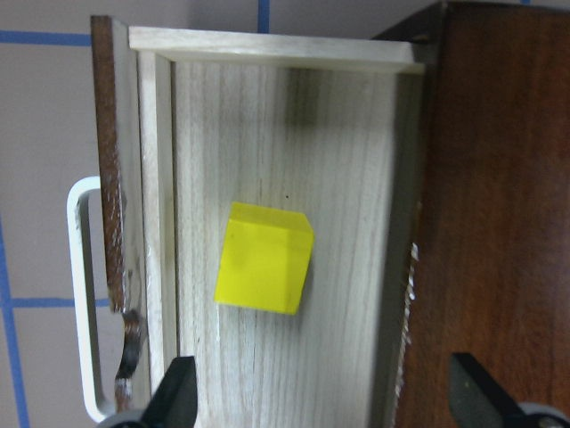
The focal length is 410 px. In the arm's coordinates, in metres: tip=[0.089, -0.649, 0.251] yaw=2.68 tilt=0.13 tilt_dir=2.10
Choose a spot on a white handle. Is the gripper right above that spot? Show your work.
White handle: pixel (100, 407)
Going straight down, the gripper lands at: (294, 291)
Error right in the image: about -0.126 m
Error up in the image: about -0.085 m
Image right, in the arm's axes = (cos(yaw), sin(yaw)) = (cos(2.68), sin(2.68)) = (-0.895, 0.445)
Image up, in the arm's axes = (-sin(yaw), cos(yaw)) = (-0.445, -0.895)
Move = error right * image right + error up * image up = -0.126 * (-0.895, 0.445) + (-0.085) * (-0.445, -0.895) = (0.151, 0.020) m
Goal = tip + move = (0.089, -0.649) + (0.151, 0.020) = (0.240, -0.629) m
Distance to move = sqrt(0.151^2 + 0.020^2) = 0.152 m
Lined up (within 0.02 m)? 0.152 >= 0.02, so no
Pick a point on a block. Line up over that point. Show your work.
Block: pixel (268, 242)
Going straight down, the gripper lands at: (294, 291)
Error right in the image: about -0.015 m
Error up in the image: about 0.030 m
Image right, in the arm's axes = (cos(yaw), sin(yaw)) = (cos(2.68), sin(2.68)) = (-0.895, 0.445)
Image up, in the arm's axes = (-sin(yaw), cos(yaw)) = (-0.445, -0.895)
Move = error right * image right + error up * image up = -0.015 * (-0.895, 0.445) + 0.030 * (-0.445, -0.895) = (0.000, -0.034) m
Goal = tip + move = (0.089, -0.649) + (0.000, -0.034) = (0.089, -0.683) m
Distance to move = sqrt(0.000^2 + (-0.034)^2) = 0.034 m
Lined up before moving (within 0.02 m)? 0.034 >= 0.02, so no
